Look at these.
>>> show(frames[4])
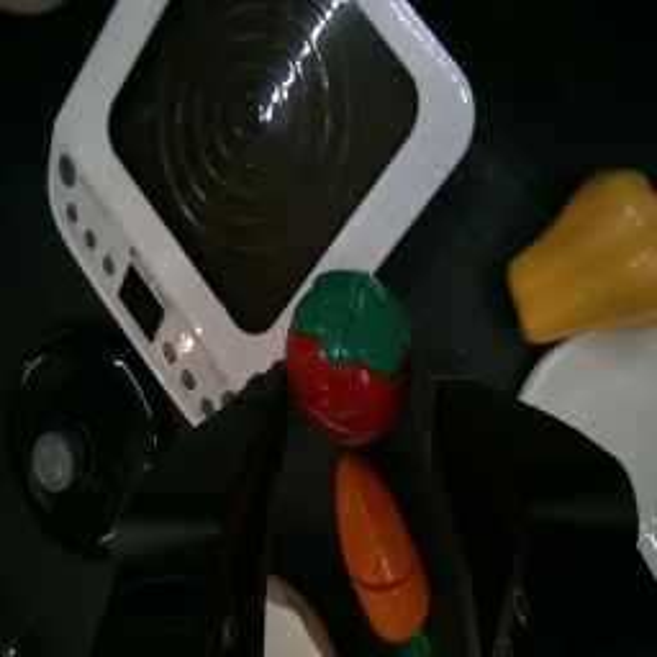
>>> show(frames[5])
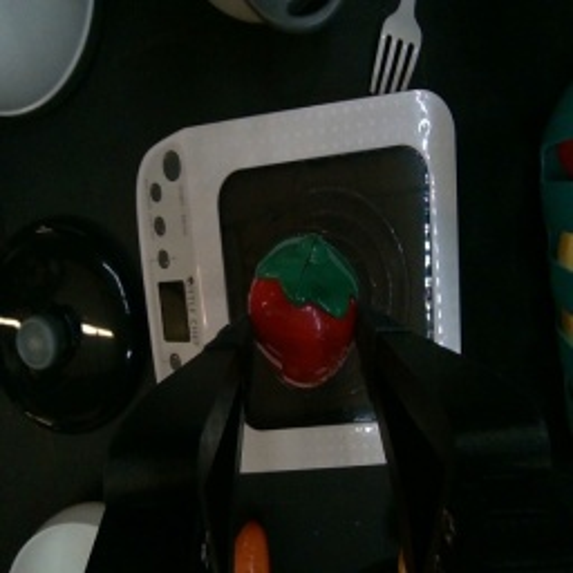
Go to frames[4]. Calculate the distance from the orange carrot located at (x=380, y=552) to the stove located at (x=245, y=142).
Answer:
about 15.7 centimeters
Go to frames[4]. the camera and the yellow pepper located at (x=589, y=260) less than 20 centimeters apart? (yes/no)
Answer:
yes
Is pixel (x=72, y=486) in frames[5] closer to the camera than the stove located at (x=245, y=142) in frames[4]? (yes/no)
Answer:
no
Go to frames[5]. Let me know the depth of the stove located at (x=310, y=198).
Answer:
about 19.4 centimeters
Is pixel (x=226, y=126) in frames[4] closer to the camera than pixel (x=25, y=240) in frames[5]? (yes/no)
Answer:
yes
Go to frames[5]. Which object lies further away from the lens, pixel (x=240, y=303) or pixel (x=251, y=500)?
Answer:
pixel (x=251, y=500)
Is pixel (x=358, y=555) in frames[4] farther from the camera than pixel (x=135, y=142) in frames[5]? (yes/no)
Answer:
no
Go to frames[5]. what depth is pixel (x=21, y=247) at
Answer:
about 22.5 centimeters
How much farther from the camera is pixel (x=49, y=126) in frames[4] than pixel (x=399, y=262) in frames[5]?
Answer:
4.0 centimeters
